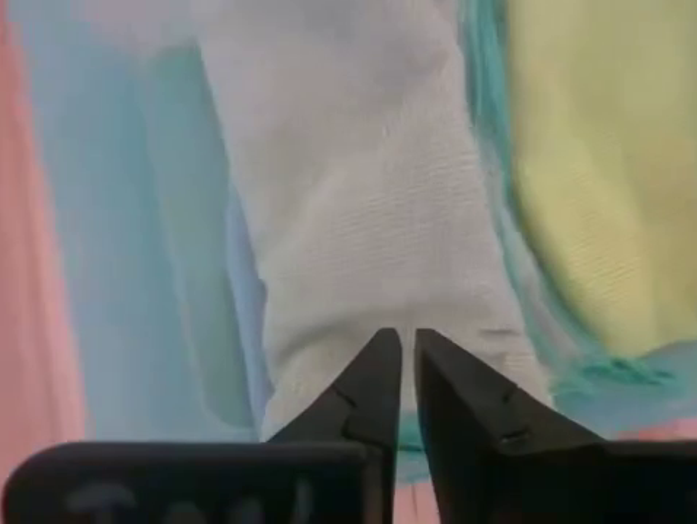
**Question:** How far to the left or right of where the gripper is pointing is the pale green towel at <178, 218>? No need to be exact.
**Answer:** Maybe 83 mm to the left.

**Question:** How far to the left or right of where the gripper is pointing is the lime green towel at <651, 189>? No need to be exact.
**Answer:** Maybe 105 mm to the right.

**Question:** Along the gripper's pointing direction, would the pale green towel at <178, 218> lie beyond a 200 mm advance? True or false?
**Answer:** false

